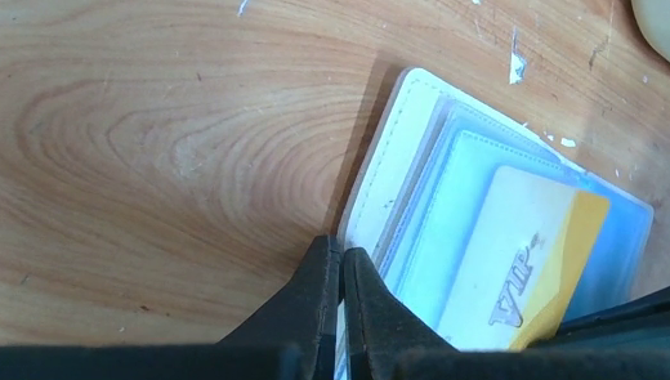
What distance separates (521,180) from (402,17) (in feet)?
0.204

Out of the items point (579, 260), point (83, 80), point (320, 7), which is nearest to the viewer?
point (83, 80)

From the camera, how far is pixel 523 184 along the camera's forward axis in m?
0.172

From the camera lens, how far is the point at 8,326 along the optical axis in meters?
0.113

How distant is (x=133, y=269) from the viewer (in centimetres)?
12.5

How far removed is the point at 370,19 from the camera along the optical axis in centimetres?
14.8

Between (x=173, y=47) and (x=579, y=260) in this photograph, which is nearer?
(x=173, y=47)

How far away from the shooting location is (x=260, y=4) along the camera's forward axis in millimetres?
131

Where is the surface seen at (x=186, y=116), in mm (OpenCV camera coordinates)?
(-33, -17, 126)

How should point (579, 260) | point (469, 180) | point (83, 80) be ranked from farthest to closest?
1. point (579, 260)
2. point (469, 180)
3. point (83, 80)

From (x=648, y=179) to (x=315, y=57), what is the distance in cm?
17.7

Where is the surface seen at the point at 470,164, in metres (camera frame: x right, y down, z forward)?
(0.040, -0.008, 0.164)

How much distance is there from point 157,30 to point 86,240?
0.047m

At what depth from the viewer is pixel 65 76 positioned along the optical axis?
11.1 centimetres

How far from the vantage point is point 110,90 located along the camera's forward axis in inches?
4.58

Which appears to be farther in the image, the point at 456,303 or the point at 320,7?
the point at 456,303

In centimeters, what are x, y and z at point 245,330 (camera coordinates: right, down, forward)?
(-1.4, 2.2, 8.9)

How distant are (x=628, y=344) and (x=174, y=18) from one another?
172 mm

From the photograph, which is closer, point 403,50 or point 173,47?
point 173,47

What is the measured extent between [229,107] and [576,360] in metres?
0.108

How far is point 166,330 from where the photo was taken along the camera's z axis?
5.20 inches

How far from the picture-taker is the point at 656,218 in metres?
0.250
